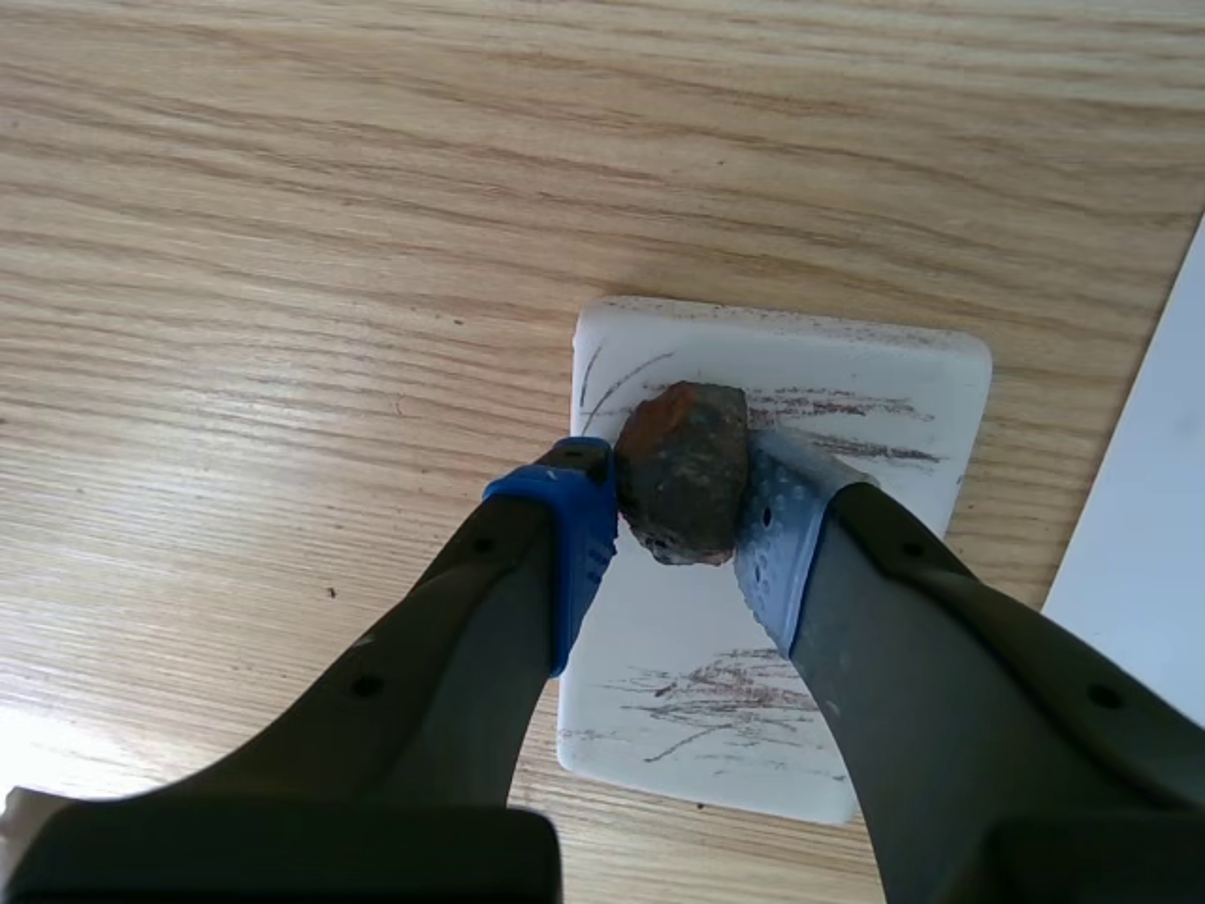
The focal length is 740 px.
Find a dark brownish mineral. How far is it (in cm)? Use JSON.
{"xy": [684, 471], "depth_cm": 12.6}
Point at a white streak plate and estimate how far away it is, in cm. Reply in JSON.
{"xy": [769, 737], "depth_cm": 14.3}
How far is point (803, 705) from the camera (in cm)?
13.8
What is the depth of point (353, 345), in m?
0.14
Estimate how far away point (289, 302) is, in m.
0.13
